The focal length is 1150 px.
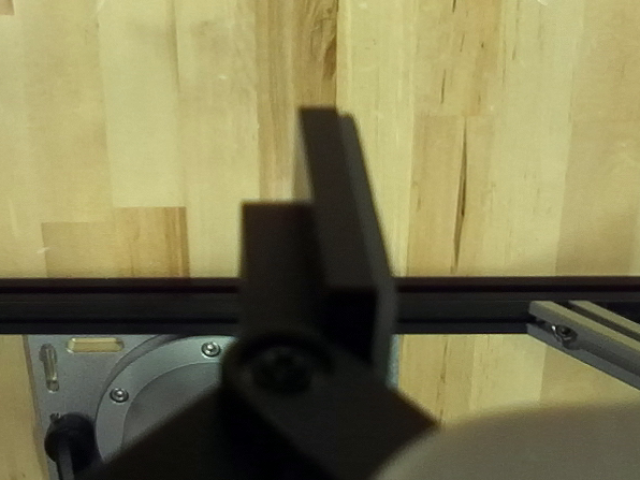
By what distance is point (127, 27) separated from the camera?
1.612 ft

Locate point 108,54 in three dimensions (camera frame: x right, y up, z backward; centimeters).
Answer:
(-9.4, 8.3, -49.7)

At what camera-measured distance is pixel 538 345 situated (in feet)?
1.919

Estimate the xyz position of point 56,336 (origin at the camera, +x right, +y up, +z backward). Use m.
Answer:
(-0.132, -0.048, -0.565)

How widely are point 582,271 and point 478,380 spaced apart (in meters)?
0.079

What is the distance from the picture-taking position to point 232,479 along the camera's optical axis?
100 millimetres

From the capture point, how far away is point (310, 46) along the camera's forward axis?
49.9 centimetres

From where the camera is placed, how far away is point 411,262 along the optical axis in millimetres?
560

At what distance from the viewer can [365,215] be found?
0.121 m

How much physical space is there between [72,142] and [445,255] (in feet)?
0.609

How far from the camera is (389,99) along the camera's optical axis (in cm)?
51.4

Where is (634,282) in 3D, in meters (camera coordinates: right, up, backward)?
(0.149, -0.020, -0.569)

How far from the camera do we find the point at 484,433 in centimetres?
8.0

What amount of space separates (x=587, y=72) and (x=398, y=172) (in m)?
0.094

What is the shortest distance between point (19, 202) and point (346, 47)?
172 mm

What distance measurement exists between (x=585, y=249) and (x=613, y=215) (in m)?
0.022

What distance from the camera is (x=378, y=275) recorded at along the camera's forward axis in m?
0.113

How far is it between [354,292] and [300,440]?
1.8 cm
